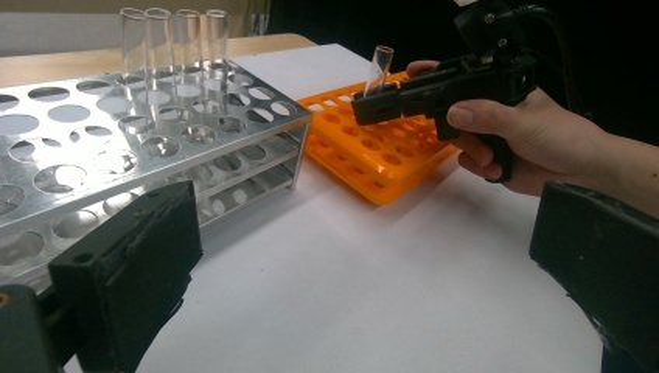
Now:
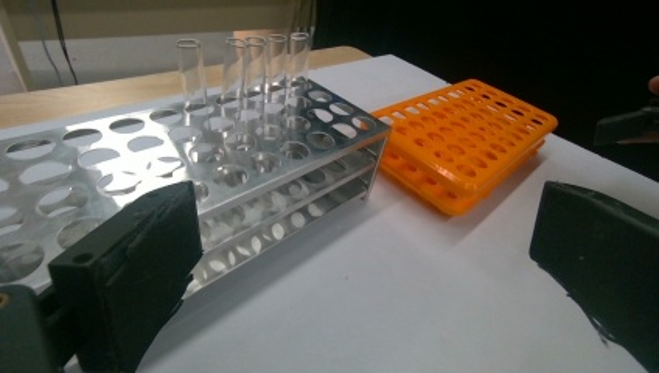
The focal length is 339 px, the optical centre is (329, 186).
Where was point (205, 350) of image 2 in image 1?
hidden
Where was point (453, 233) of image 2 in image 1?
[379, 223]
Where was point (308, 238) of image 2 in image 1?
[226, 228]
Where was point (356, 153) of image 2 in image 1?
[277, 139]
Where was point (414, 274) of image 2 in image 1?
[334, 264]
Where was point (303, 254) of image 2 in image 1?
[218, 245]
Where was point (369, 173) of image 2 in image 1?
[293, 160]
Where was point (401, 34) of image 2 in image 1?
[355, 27]
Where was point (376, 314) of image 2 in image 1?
[290, 306]
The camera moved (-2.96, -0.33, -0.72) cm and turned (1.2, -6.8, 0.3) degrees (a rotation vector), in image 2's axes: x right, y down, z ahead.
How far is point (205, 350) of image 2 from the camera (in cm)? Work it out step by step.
In image 1: hidden, so can't triangulate
Depth by eye ≈ 18.2 cm
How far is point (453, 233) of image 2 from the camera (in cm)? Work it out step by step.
In image 1: (379, 223)
Lens distortion: small
Corrected for the turn = (379, 223) rotated by (-1.2, 6.8, -0.3) degrees = (421, 231)
Parallax in x = 421 - 453 = -32 px
Pixels from centre = 421 - 329 = 92 px
Depth = (focal length * move right - pixels from centre * move ahead) / parallax = (339 * (-2.96) - 92 * (-0.72)) / (-32) = (-1003.44 - (-66.24)) / (-32) = -937.2 / (-32) = 29.3 cm
